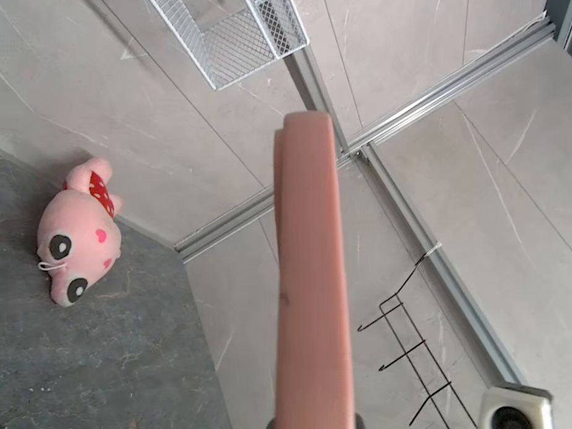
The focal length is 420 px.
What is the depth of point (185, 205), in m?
0.854
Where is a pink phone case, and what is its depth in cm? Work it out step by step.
Pixel: (314, 380)
Endpoints: (278, 325), (348, 325)
Size in the image = 348 − 278 = 70 px
Real size ≈ 1.1 cm
Depth = focal length × real size ÷ size in the image = 420 × 1.1 ÷ 70 = 6.6 cm
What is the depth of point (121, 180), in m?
0.720
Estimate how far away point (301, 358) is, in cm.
6.5
